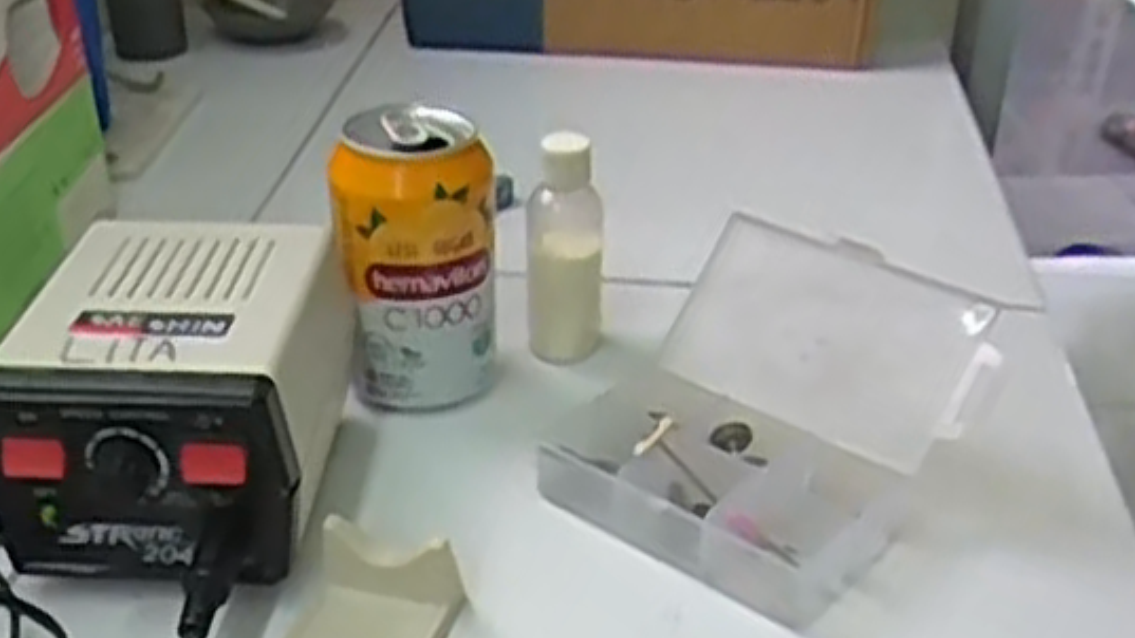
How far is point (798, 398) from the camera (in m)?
0.475
